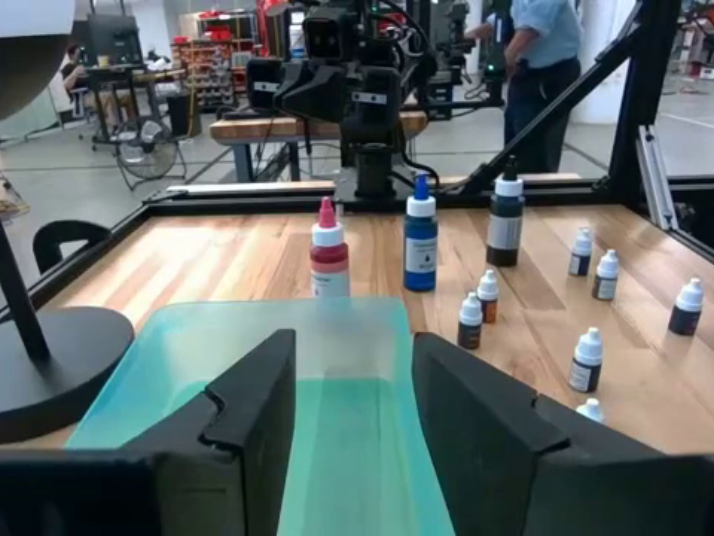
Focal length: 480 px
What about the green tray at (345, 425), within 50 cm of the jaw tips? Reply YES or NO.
YES.
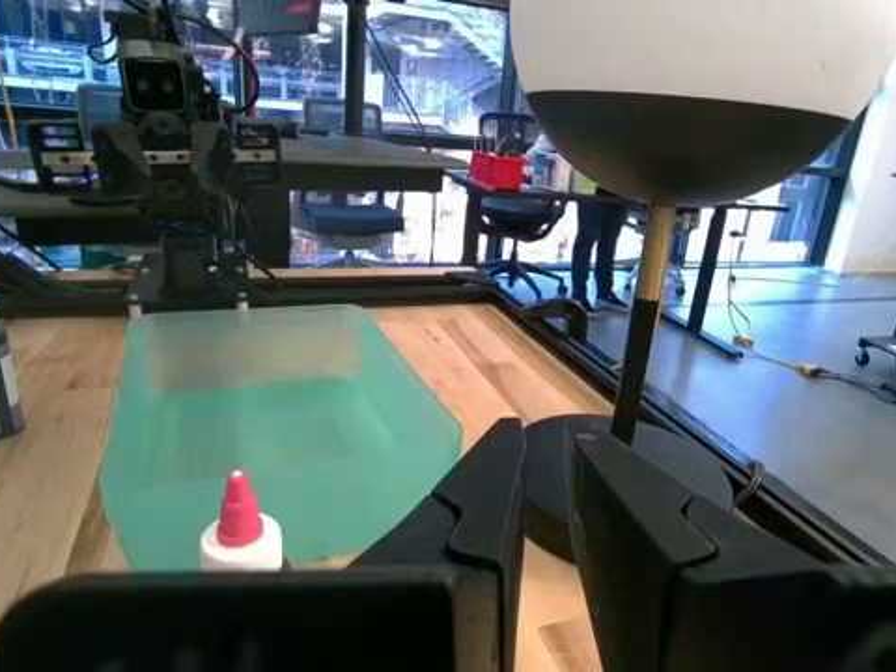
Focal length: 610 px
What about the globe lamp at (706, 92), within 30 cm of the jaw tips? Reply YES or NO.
YES.
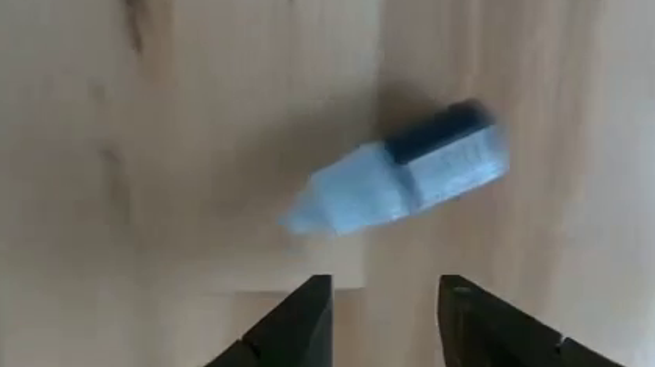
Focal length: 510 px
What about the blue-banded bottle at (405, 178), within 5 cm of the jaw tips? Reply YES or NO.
YES.
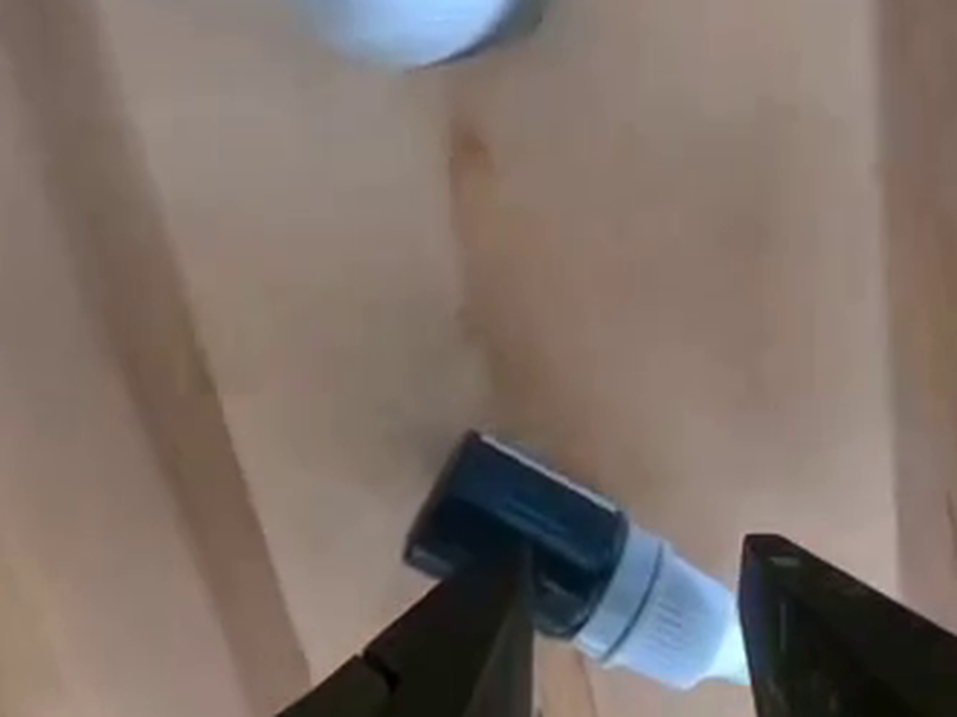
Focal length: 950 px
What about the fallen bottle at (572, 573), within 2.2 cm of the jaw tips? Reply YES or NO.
YES.
